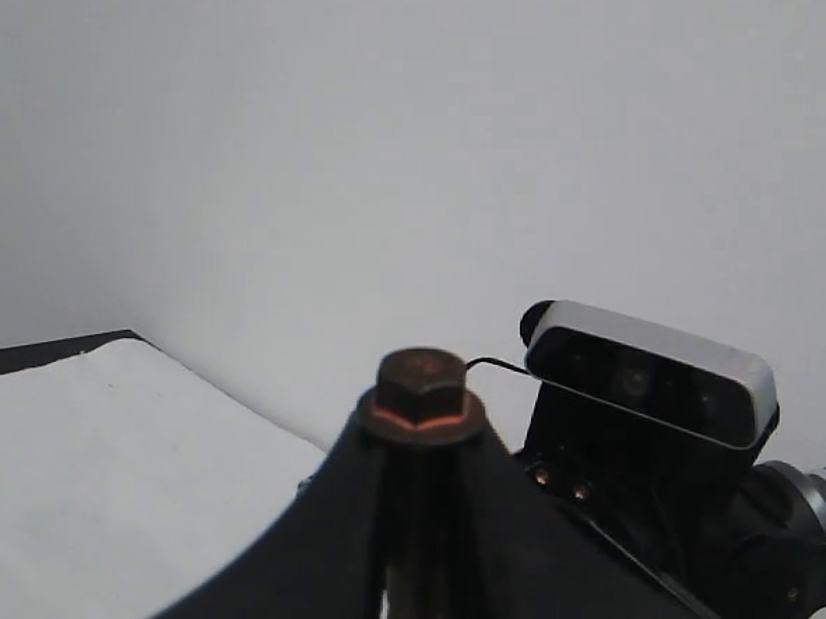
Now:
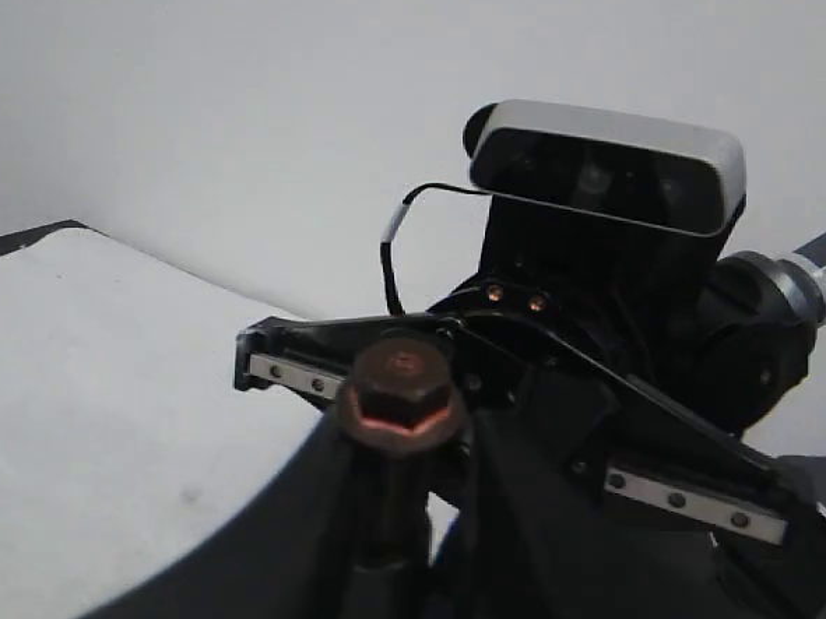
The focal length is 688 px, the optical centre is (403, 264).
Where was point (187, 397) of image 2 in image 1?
[211, 527]
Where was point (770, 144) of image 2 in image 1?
[811, 349]
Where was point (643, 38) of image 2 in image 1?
[689, 235]
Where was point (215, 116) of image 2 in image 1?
[282, 254]
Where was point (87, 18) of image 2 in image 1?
[183, 157]
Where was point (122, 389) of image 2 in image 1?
[151, 509]
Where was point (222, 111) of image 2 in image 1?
[289, 250]
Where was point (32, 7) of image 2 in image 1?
[137, 141]
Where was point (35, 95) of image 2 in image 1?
[122, 216]
